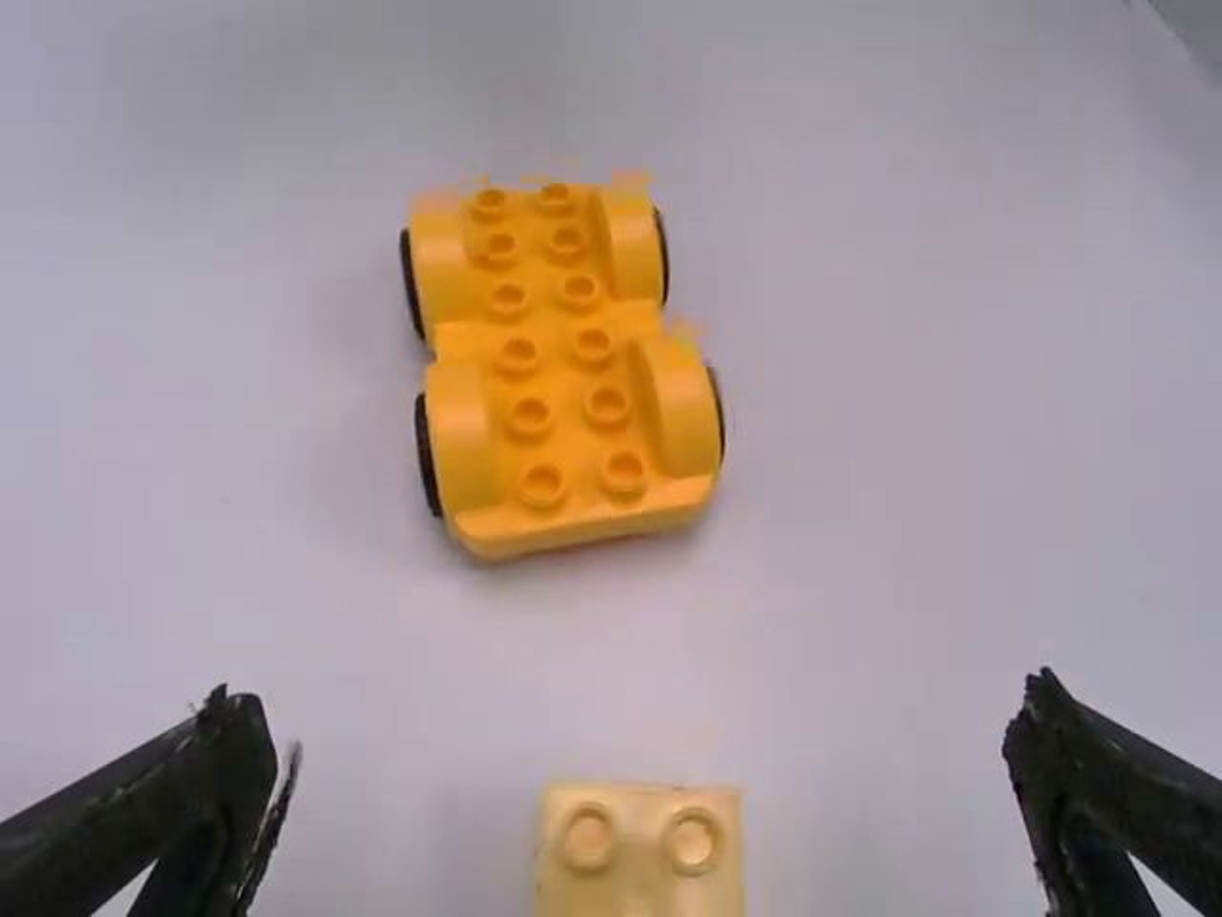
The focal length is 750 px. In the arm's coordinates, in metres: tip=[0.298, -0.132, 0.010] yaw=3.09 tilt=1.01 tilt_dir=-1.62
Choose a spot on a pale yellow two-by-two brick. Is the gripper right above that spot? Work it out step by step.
Pale yellow two-by-two brick: at (638, 854)
Where the gripper would land: (632, 775)
Offset right in the picture ≈ 0.001 m
Offset up in the picture ≈ -0.012 m
Picture right, in the arm's axes = (cos(yaw), sin(yaw)) = (cos(3.09), sin(3.09)) = (-0.999, 0.052)
Picture up, in the arm's axes = (-sin(yaw), cos(yaw)) = (-0.052, -0.999)
Move = offset right · picture right + offset up · picture up = 0.001 · (-0.999, 0.052) + (-0.012) · (-0.052, -0.999) = (0.000, 0.012) m
New position = tip + move = (0.298, -0.132) + (0.000, 0.012) = (0.298, -0.120) m
Distance to move = √(0.000² + 0.012²) = 0.012 m
Lined up (within 0.02 m)? 0.012 < 0.02, so yes
